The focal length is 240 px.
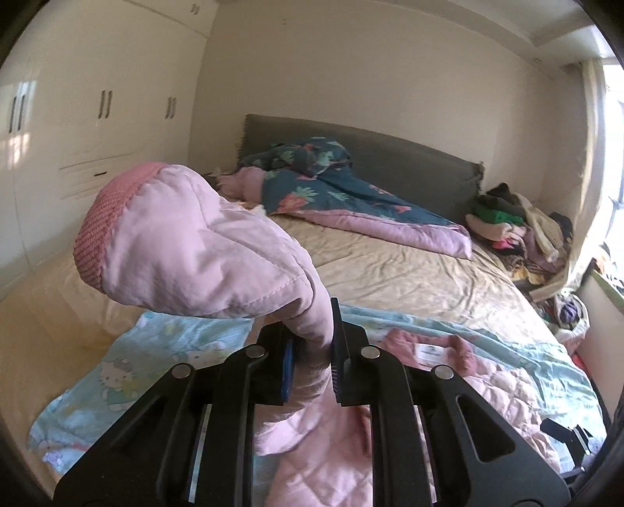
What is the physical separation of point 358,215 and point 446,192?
3.599 feet

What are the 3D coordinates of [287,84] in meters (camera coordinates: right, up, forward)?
(-0.227, 1.529, 1.858)

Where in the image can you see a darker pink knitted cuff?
(101, 226)

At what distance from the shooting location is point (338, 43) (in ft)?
5.389

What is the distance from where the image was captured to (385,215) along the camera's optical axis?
122.6cm

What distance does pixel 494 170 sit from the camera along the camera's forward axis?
1764 mm

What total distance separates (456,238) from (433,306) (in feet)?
2.223

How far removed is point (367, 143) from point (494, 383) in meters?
1.856

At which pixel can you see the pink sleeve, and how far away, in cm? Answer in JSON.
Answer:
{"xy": [203, 242], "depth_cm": 7.8}

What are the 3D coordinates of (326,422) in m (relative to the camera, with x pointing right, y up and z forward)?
(0.021, -0.248, 0.275)

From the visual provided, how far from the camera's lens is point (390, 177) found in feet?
5.902

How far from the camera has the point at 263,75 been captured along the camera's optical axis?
6.069 feet

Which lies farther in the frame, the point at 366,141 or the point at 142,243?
the point at 366,141

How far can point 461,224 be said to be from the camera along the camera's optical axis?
70.00 inches

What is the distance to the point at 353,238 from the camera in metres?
1.145

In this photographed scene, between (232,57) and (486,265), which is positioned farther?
(232,57)

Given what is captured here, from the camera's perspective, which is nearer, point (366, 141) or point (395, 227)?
point (395, 227)

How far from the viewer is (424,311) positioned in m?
0.659

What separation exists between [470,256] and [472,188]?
2.987 ft
